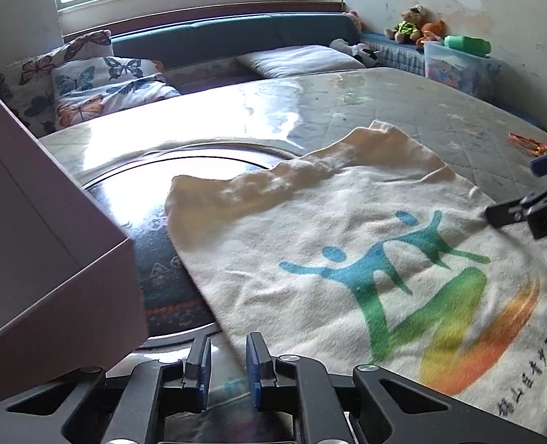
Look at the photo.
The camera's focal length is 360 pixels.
what is distance of pixel [35, 59] to the camera
Options: 289 centimetres | 135 centimetres
135 centimetres
From where this photo was taken, how far away is pixel [39, 120]?
Options: 64 centimetres | 139 centimetres
139 centimetres
i need the depth for pixel [189, 47]
Options: 180 centimetres | 90 centimetres | 722 centimetres | 361 centimetres
180 centimetres
depth check: pixel [282, 278] beyond pixel [355, 16]?
Options: Yes | No
No
farther from camera: pixel [91, 23] or pixel [285, 163]?
Options: pixel [91, 23] | pixel [285, 163]
pixel [91, 23]
Pixel [282, 278] is how far from pixel [91, 23]?
Options: 257 centimetres | 546 centimetres
257 centimetres
